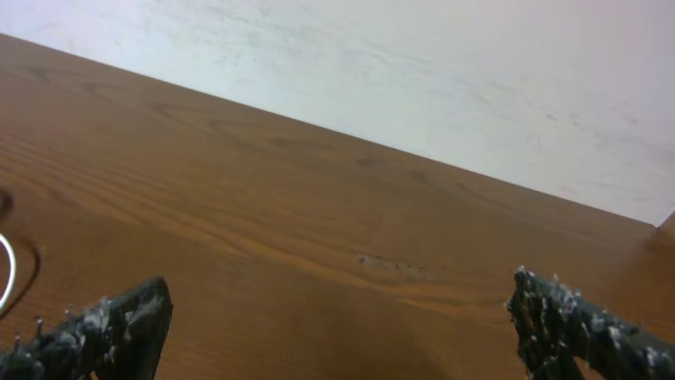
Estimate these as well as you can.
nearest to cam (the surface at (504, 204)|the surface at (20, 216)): surface at (20, 216)
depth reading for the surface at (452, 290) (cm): 35.2
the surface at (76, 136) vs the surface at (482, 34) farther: surface at (482, 34)
